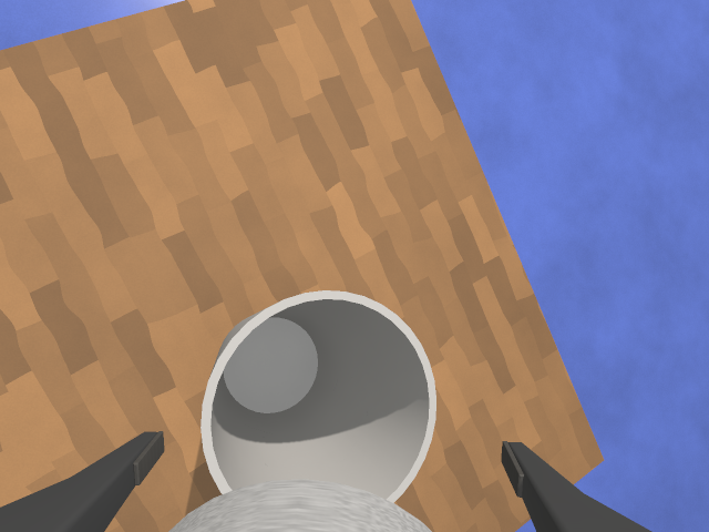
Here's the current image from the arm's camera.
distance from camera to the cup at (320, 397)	26.1 centimeters
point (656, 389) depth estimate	36.9 centimeters
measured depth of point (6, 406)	23.2 centimeters
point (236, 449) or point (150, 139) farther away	Point (150, 139)
